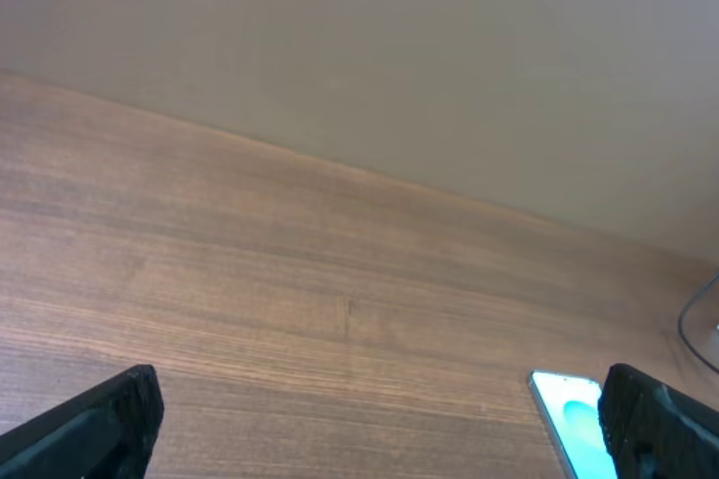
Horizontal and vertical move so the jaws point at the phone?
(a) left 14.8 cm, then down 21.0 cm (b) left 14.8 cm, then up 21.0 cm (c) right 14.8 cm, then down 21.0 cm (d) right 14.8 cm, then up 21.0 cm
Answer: c
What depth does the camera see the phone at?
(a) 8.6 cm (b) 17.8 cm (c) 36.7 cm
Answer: c
